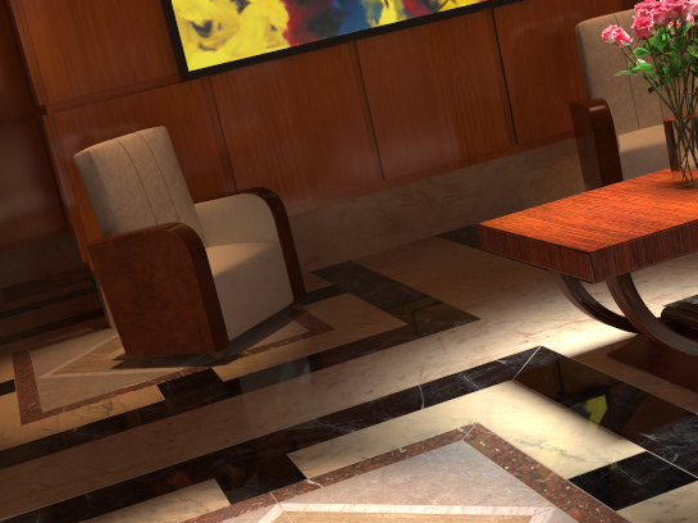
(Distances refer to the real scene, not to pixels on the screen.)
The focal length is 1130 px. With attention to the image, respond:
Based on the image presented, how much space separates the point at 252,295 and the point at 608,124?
1.92 meters

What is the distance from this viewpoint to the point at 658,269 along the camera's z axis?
4.65 meters

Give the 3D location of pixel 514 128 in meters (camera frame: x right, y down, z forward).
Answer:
(0.91, -0.73, 6.31)

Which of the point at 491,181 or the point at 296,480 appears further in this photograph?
the point at 491,181

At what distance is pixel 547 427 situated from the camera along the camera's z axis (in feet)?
10.9

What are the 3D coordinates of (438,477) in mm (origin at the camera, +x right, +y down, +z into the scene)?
(248, 599, 3145)

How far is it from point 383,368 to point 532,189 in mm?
2522

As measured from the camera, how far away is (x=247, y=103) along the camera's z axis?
5.79 metres

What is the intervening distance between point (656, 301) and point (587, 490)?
1.54 meters

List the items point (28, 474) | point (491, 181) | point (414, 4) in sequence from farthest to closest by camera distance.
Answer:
1. point (491, 181)
2. point (414, 4)
3. point (28, 474)

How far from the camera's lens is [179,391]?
4.46m

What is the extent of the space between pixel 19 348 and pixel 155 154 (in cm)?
139

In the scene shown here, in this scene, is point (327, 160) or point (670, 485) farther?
point (327, 160)

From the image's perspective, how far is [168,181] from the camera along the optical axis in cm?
520

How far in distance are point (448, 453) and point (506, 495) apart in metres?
0.37

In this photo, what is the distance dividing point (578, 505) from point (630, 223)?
0.86 meters

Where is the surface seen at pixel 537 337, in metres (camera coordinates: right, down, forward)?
(0.69, 0.28, 4.14)

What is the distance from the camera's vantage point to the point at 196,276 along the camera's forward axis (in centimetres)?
466

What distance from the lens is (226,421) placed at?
4.00 meters

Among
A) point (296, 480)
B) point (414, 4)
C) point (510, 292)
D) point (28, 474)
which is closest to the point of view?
point (296, 480)

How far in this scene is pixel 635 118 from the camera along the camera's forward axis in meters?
5.85

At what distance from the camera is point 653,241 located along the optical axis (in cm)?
308

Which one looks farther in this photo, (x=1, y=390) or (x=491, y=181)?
(x=491, y=181)
